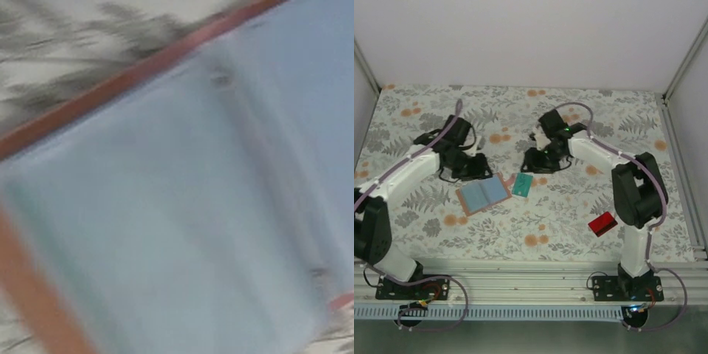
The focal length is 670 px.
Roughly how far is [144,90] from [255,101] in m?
0.03

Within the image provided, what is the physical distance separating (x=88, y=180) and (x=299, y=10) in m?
0.08

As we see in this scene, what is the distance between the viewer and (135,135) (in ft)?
0.65

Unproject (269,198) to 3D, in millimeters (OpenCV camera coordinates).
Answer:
(30, 7, 212)

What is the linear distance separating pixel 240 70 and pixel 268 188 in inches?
1.49

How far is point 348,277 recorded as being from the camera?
221 mm

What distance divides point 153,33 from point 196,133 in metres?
0.03

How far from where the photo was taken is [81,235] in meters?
0.20

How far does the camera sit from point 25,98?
0.19 m

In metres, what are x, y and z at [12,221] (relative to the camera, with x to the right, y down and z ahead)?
(-0.044, 0.012, 0.194)

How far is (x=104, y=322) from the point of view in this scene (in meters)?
0.21

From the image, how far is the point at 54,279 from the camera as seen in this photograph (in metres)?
0.20

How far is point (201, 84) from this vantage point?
0.20 metres

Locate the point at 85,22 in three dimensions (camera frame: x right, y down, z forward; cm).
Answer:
(-2.4, -4.2, 18.9)

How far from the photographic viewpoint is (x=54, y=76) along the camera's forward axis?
0.621 ft

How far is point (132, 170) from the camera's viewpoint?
19.9 centimetres

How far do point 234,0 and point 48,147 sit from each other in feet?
0.22

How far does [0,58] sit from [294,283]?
0.365 feet
